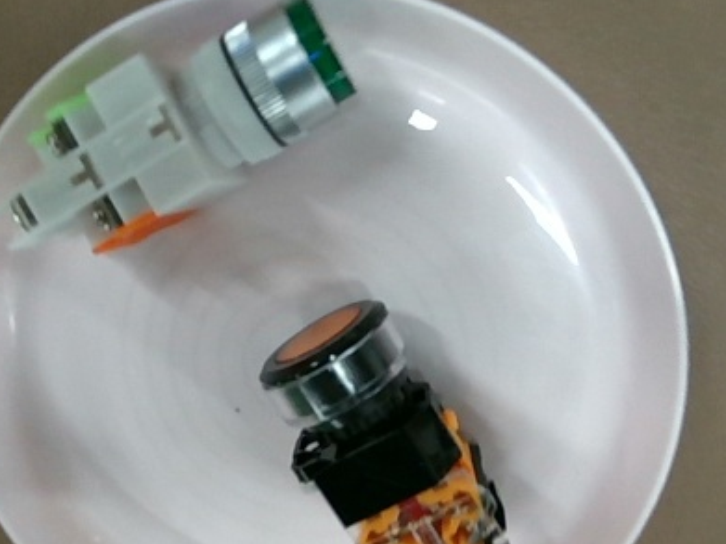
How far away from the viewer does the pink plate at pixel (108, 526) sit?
The depth of the pink plate at pixel (108, 526) is 20.0 cm.
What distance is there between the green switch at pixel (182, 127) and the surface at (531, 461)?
A string stretched from the green switch at pixel (182, 127) to the surface at (531, 461) would measure 12.1 cm.
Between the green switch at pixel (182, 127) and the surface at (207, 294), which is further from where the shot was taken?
Between the surface at (207, 294) and the green switch at pixel (182, 127), the one lying at greater depth is the surface at (207, 294).
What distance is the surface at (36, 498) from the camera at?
By my estimate, the surface at (36, 498) is 19.4 cm from the camera.
